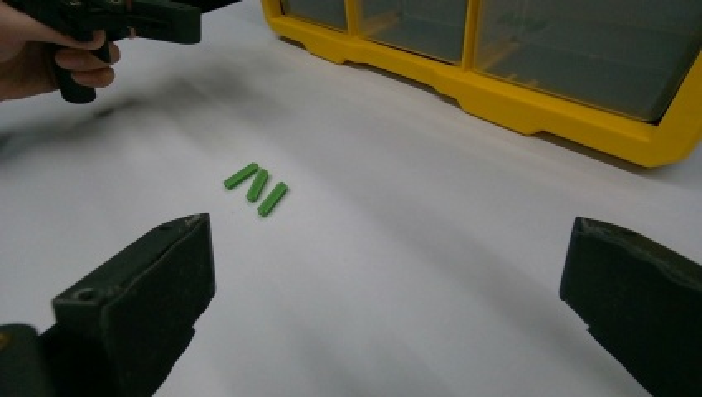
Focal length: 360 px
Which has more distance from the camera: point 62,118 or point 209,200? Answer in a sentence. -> Point 62,118 is further away.
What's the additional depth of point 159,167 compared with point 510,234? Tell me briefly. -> 0.083 meters, approximately.
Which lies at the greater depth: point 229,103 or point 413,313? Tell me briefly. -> Farther: point 229,103
